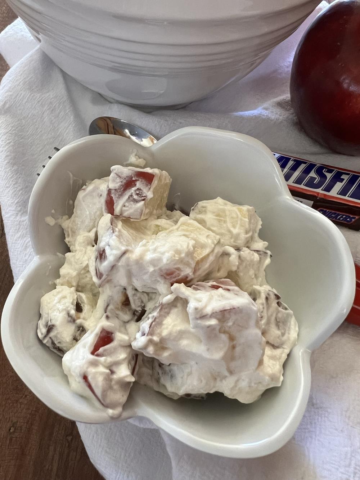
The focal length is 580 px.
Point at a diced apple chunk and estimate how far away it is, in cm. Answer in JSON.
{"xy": [136, 192], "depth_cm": 24.2}
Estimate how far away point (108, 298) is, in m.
0.229
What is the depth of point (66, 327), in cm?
22.5
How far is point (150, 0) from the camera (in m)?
0.203
